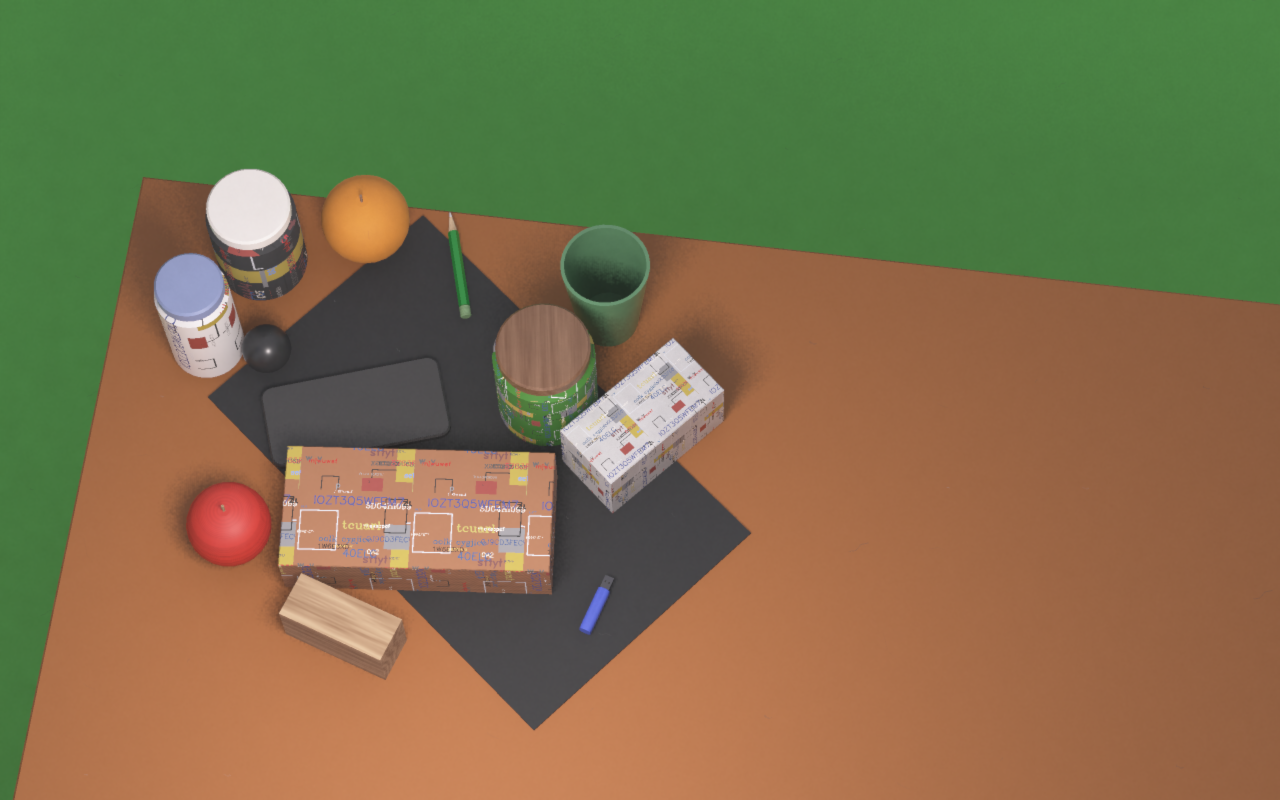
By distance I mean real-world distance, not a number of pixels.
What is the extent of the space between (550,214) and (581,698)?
0.973 meters

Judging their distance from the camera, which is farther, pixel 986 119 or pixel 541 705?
pixel 986 119

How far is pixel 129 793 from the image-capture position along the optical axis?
107.73 inches

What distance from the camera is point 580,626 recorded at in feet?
9.107

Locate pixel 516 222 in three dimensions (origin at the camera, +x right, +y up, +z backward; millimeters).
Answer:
(-110, 158, -2933)

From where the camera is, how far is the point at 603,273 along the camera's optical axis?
113.07 inches

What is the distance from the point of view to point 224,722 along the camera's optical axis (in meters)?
2.759

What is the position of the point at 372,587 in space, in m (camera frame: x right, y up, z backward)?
(-0.227, -0.159, -2.795)

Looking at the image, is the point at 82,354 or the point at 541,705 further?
the point at 82,354

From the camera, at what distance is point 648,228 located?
3.613 metres

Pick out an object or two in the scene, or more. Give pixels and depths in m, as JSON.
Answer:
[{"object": "box", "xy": [642, 425], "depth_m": 2.778}]

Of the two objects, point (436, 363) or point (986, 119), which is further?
point (986, 119)

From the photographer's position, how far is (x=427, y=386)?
9.391 ft

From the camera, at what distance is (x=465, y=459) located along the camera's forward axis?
2784 millimetres

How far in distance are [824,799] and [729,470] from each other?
11.89 inches

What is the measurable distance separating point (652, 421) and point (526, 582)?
17.2cm

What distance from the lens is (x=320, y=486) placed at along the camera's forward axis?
2.776 m

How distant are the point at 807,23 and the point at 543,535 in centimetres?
112.6
